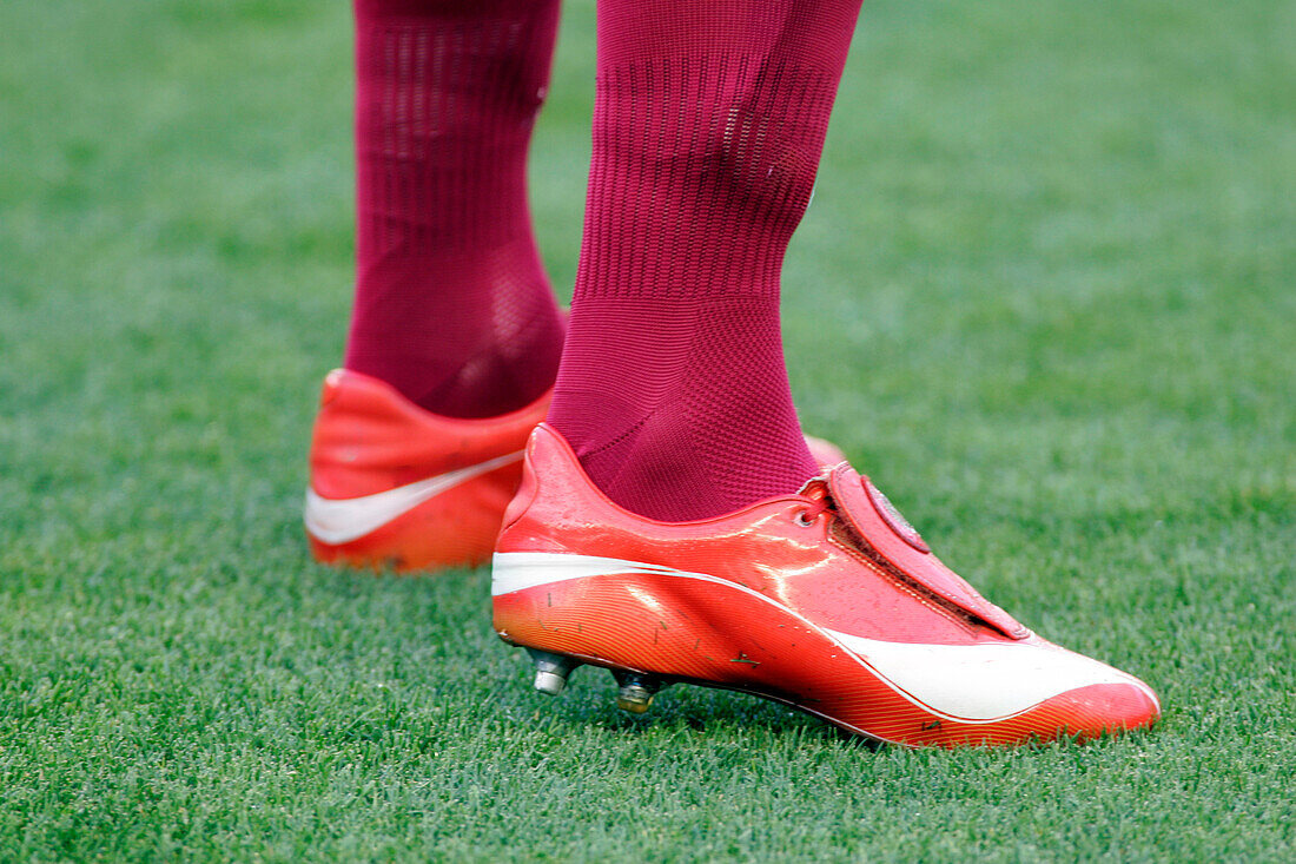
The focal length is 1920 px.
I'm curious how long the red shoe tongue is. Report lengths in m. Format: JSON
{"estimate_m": 0.103}

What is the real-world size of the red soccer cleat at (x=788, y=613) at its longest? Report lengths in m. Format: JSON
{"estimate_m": 0.276}

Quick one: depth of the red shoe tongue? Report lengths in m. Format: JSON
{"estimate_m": 0.799}

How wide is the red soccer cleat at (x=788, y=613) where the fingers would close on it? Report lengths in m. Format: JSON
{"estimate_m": 0.094}

